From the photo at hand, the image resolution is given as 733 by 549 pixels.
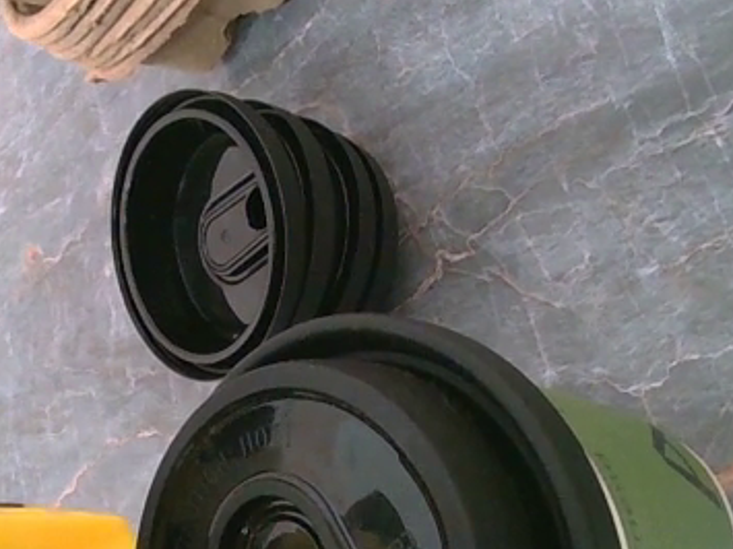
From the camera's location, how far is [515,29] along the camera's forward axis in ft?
0.856

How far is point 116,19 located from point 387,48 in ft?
0.311

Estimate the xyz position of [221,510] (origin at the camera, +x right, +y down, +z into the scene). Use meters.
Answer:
(-0.024, 0.039, 0.130)

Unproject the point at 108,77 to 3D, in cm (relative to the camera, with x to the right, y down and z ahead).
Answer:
(-9.9, -7.5, 31.0)

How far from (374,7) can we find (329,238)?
11.0 centimetres

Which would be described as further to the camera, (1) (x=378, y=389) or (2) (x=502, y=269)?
(2) (x=502, y=269)

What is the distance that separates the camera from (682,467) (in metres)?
0.187

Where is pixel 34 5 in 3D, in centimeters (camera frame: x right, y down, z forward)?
(-11.8, -9.5, 28.7)

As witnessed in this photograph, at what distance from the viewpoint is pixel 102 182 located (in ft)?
1.317

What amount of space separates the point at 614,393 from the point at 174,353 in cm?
13.8

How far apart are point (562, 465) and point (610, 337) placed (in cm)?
12.4

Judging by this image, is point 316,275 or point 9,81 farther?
point 9,81

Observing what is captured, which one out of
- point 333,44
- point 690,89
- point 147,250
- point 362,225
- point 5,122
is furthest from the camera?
point 5,122

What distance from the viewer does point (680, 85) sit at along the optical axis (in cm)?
22.5

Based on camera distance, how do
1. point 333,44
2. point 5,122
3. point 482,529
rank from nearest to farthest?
point 482,529 < point 333,44 < point 5,122

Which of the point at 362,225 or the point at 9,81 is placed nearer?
the point at 362,225

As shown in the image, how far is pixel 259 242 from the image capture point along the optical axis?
250 millimetres

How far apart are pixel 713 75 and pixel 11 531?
210 millimetres

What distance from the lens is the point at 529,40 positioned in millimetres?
257

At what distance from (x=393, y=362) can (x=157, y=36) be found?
8.24 inches

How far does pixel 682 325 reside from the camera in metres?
0.214

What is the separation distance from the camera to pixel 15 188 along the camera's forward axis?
1.509ft

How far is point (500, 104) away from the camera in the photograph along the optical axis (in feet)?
0.854
